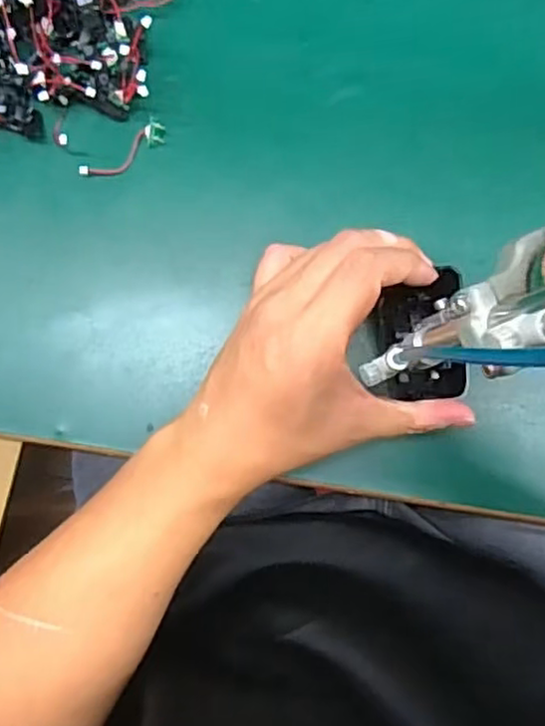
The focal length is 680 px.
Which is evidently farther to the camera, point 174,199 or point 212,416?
point 174,199

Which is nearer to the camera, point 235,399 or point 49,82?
point 235,399

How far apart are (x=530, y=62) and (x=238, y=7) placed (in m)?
0.168

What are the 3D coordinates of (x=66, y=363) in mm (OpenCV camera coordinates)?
(-124, 0, 399)

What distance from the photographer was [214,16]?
1.283 ft

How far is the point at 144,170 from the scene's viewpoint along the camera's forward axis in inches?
15.80

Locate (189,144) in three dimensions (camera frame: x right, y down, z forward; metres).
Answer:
(-0.050, -0.129, 0.399)

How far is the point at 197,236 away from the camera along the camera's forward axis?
39.7cm

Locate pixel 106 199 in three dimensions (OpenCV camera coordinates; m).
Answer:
(-0.100, -0.098, 0.400)

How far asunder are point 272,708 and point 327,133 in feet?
0.989

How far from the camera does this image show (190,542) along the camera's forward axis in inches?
14.07

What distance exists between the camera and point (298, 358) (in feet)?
1.043

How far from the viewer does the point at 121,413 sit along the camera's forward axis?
1.297ft

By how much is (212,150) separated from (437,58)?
0.455 feet

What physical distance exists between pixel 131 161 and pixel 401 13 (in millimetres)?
178

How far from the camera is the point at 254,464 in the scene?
34.1cm

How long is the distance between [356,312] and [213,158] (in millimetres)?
146

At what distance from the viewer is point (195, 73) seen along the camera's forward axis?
39.6 centimetres

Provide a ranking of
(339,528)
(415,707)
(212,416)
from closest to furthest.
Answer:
1. (415,707)
2. (212,416)
3. (339,528)

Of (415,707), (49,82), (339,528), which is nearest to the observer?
(415,707)

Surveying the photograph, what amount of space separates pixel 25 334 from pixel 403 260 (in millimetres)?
226

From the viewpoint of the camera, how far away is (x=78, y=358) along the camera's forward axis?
1.305 feet

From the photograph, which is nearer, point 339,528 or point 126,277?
point 126,277
